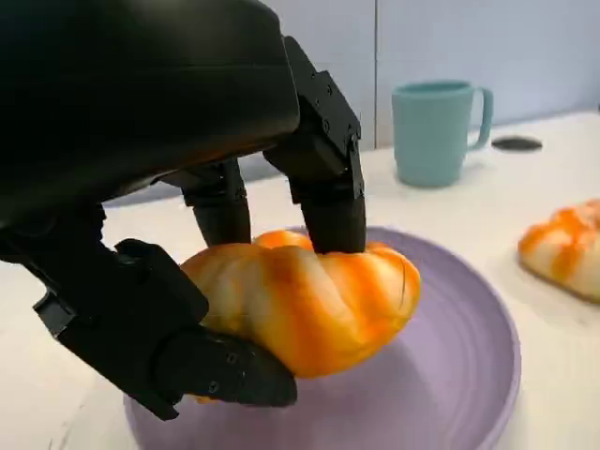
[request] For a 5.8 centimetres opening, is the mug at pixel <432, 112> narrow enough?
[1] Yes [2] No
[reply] [2] No
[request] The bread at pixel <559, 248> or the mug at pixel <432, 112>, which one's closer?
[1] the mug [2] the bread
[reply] [2] the bread
